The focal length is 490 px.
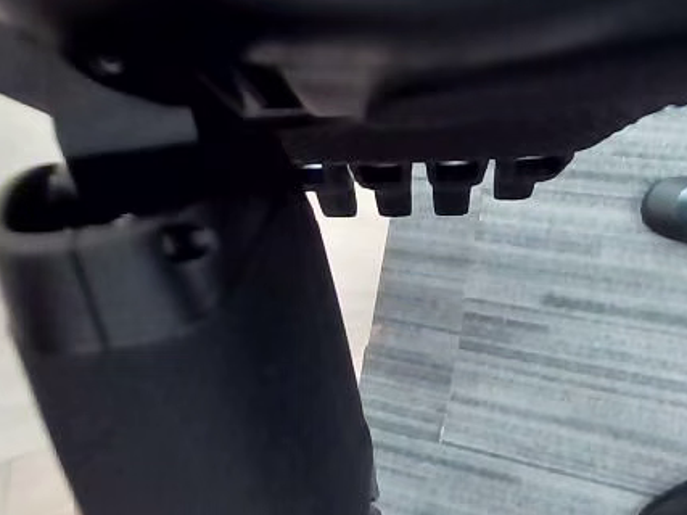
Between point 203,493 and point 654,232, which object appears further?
point 654,232

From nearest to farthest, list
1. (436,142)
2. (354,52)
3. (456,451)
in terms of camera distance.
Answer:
1. (354,52)
2. (436,142)
3. (456,451)

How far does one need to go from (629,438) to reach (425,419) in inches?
9.26

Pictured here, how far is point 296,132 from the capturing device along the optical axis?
0.226 ft

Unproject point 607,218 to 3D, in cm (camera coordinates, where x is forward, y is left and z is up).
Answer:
(53.2, -30.2, 4.6)

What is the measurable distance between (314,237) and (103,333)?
0.102ft

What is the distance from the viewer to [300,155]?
7.8 cm

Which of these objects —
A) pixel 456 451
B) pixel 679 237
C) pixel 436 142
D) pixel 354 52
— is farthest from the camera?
pixel 456 451

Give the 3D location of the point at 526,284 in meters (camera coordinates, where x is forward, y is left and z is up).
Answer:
(0.561, -0.219, -0.031)

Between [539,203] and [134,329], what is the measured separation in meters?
0.572

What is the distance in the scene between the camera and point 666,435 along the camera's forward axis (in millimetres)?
498

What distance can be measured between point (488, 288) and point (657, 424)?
0.238 metres

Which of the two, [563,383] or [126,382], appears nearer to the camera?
[126,382]

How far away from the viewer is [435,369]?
0.596 m

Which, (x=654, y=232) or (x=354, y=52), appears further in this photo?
(x=654, y=232)

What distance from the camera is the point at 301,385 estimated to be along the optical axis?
0.219 ft

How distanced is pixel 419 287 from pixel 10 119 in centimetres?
47.3

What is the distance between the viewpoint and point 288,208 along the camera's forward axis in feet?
0.221

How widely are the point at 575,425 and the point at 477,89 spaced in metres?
0.581

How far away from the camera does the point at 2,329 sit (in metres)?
0.209

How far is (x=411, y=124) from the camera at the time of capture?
66 mm

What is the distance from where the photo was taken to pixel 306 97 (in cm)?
6.0

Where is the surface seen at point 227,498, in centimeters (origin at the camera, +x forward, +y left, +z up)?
(6.2, 1.4, -3.0)
